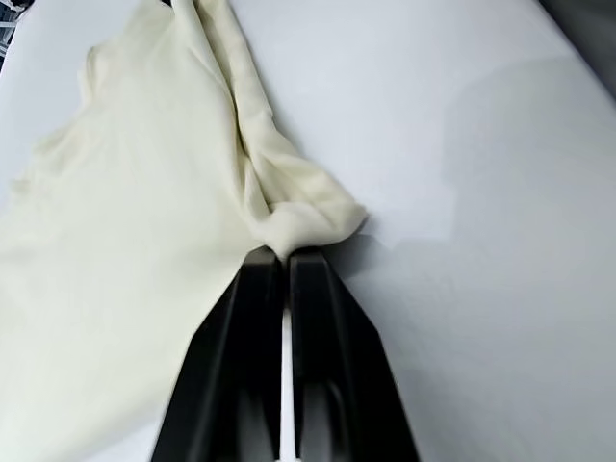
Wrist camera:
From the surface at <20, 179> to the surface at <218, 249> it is 28.2 centimeters.
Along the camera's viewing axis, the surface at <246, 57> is 13.9 centimeters out.
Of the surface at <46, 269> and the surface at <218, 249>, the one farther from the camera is the surface at <46, 269>.
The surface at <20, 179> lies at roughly 26.5 centimeters from the camera.
